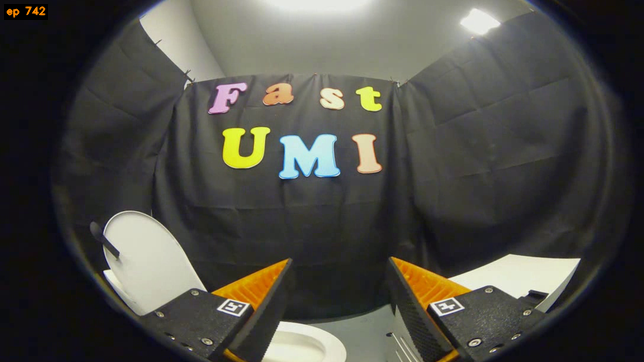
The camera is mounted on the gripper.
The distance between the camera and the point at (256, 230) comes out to 97.3 cm.
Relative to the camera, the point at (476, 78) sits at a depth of 67.5 cm.
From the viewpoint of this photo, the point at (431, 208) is 90.1 cm away.
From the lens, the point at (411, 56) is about 158.1 cm away.
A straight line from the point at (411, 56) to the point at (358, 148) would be 163.5 cm long.
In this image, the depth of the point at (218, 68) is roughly 189.3 cm.
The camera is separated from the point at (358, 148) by 115.7 cm.
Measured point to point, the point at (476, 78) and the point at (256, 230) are 157.9 cm apart.
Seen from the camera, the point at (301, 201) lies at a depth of 104.3 cm.
